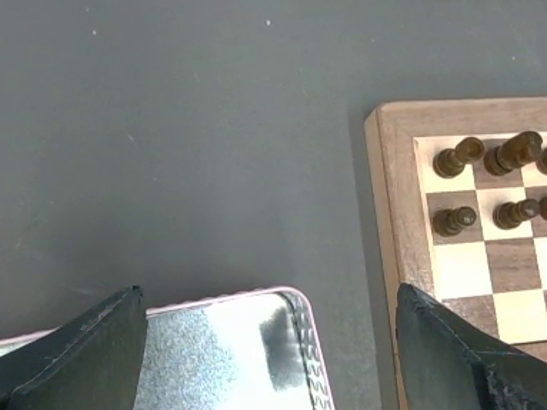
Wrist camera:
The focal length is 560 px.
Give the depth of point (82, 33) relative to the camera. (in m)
Looks like 0.332 m.

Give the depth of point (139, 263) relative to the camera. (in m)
Looks like 0.308 m.

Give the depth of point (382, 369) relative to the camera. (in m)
Looks like 0.316 m.

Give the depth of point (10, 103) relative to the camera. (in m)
Looks like 0.316 m.

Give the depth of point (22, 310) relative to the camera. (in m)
Looks like 0.293 m.

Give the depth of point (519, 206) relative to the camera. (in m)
Looks like 0.307 m.

